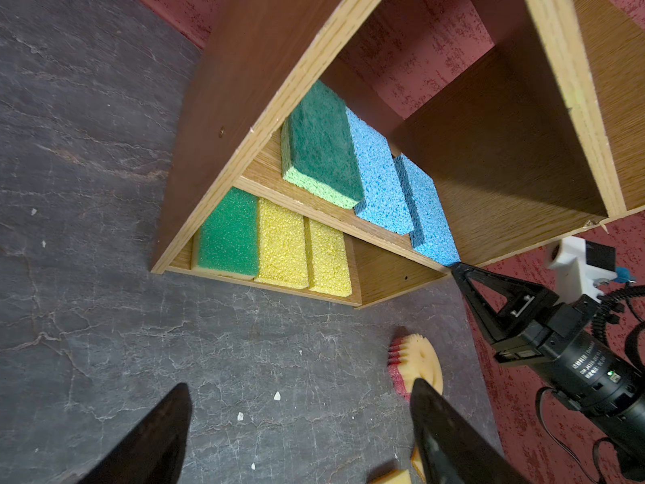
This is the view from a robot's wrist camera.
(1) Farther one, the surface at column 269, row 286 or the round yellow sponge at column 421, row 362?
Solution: The round yellow sponge at column 421, row 362 is further away.
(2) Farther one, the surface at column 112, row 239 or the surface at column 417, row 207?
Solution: The surface at column 417, row 207 is further away.
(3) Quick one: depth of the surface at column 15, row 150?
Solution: About 22.4 centimetres from the camera.
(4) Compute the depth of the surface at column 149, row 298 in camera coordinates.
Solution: I'd estimate 25.6 centimetres.
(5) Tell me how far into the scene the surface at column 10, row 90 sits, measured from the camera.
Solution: I'd estimate 23.8 centimetres.
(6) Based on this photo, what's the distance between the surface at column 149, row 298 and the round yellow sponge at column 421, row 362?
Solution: My estimate is 41.7 centimetres.
